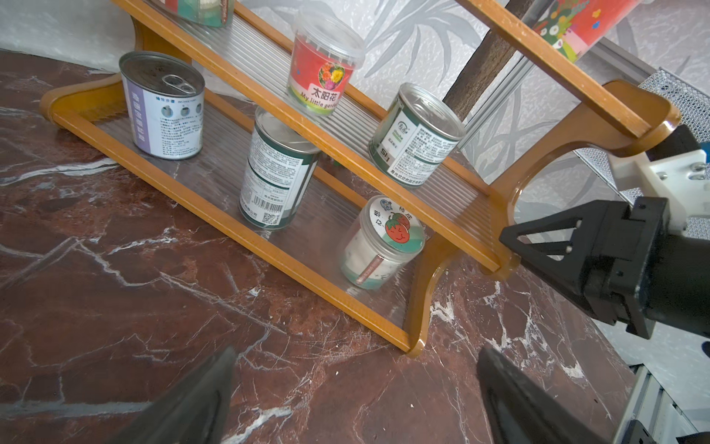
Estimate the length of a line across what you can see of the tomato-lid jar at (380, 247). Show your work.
Real size ≈ 6.8 cm
Edge pixels: (356, 231), (405, 264)
Size in the image = √((405 - 356)² + (264 - 231)²) = 59 px
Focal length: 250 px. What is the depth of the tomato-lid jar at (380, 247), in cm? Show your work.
Depth = focal length · real size / size in the image = 250 · 6.8 / 59 = 28.8 cm
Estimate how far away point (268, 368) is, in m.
0.245
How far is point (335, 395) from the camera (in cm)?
25.8
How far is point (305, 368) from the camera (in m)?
0.259
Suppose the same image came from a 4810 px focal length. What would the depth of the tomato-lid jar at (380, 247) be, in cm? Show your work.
Depth = focal length · real size / size in the image = 4810 · 6.8 / 59 = 554.4 cm
